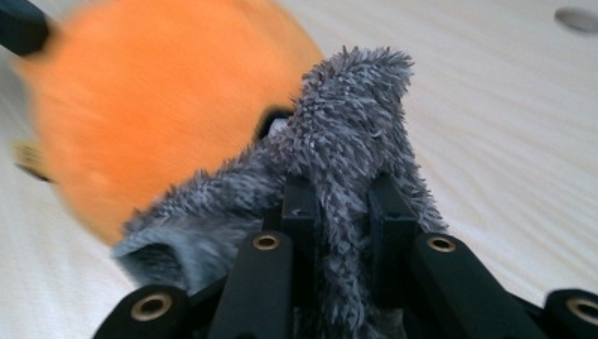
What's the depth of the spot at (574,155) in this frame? 21.1 centimeters.
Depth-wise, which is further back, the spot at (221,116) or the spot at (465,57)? The spot at (465,57).
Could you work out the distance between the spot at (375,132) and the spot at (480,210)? 13.4 centimeters.
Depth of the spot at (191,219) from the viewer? 8.8 centimeters.
